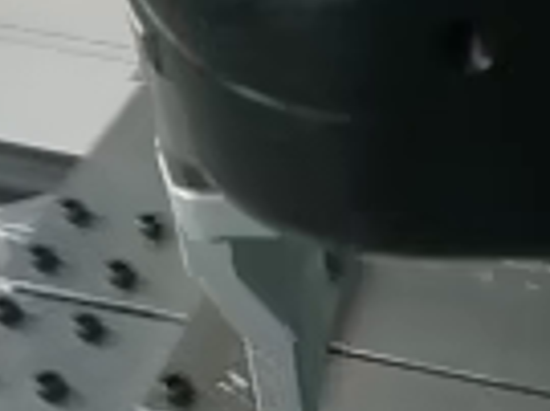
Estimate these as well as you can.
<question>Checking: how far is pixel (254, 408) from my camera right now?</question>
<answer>40.3 centimetres</answer>
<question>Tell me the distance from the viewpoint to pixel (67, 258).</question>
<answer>47.6 centimetres</answer>
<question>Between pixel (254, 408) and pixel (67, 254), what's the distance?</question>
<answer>11.2 centimetres</answer>
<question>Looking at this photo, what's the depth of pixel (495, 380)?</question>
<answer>42.0 centimetres</answer>
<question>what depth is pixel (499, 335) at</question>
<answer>43.8 centimetres</answer>
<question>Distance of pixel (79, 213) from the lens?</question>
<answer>49.4 centimetres</answer>
